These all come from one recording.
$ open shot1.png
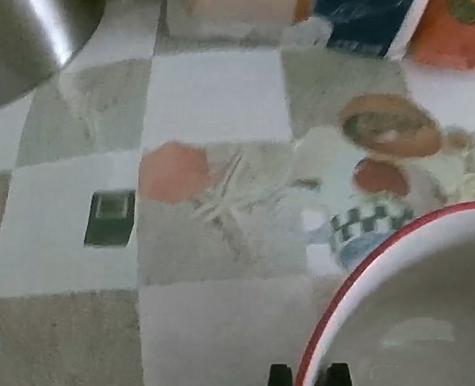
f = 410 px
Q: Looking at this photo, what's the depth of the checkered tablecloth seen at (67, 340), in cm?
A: 14.2 centimetres
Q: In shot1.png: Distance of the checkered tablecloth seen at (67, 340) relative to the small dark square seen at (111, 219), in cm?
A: 5.2 centimetres
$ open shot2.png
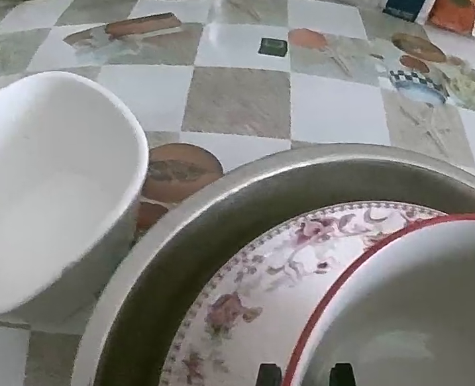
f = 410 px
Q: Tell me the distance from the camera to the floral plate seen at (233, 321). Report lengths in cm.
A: 13.8 centimetres
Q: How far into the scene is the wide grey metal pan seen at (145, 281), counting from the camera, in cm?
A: 12.9 centimetres
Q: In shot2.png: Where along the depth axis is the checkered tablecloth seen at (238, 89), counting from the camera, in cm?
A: 26.8 centimetres
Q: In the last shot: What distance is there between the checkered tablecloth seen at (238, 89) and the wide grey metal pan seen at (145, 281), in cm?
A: 17.2 centimetres
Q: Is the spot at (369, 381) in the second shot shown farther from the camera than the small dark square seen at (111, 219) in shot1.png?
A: No
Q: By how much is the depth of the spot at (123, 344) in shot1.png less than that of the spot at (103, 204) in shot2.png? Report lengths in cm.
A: 7.0 centimetres
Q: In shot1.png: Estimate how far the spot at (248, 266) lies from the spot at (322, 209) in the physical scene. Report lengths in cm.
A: 4.0 centimetres
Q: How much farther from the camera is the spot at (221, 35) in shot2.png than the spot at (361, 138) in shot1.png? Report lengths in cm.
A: 12.0 centimetres
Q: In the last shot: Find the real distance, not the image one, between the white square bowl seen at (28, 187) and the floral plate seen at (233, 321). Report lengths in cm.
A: 15.5 centimetres
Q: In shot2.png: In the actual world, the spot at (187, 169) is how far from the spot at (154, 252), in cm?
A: 10.2 centimetres
